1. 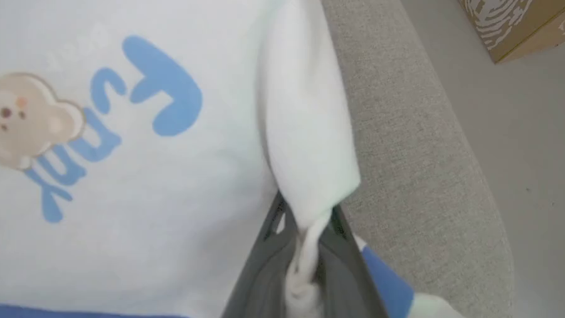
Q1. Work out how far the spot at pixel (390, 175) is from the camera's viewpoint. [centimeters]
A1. ~17.6 centimeters

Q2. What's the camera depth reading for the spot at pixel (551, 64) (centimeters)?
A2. ~65.0 centimeters

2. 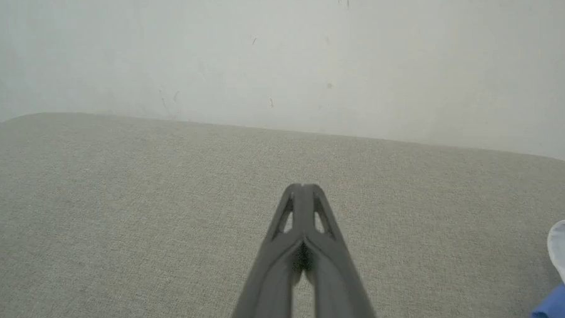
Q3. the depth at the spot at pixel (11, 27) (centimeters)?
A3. ~75.5 centimeters

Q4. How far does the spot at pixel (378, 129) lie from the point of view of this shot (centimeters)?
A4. ~66.0 centimeters

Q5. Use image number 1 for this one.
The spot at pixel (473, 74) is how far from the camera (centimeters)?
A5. ~63.2 centimeters

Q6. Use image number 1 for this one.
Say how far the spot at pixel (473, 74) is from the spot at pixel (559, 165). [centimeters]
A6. ~25.4 centimeters

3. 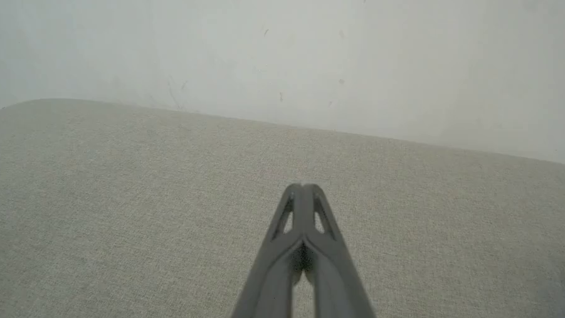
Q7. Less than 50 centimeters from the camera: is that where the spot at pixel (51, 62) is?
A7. no

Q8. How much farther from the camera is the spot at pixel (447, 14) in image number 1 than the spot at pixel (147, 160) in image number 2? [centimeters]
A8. 24.6 centimeters

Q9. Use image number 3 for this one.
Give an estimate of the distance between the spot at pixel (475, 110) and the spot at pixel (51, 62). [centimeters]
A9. ~100.2 centimeters

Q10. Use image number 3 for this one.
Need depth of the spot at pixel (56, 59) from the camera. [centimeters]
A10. ~79.8 centimeters

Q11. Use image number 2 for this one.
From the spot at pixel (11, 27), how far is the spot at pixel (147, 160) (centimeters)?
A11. ~64.6 centimeters

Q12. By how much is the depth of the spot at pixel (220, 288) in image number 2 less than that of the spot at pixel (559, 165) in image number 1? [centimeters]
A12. 31.2 centimeters

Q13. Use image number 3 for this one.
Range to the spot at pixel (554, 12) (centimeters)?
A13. ~44.5 centimeters

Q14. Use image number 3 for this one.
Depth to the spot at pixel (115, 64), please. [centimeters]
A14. ~75.3 centimeters

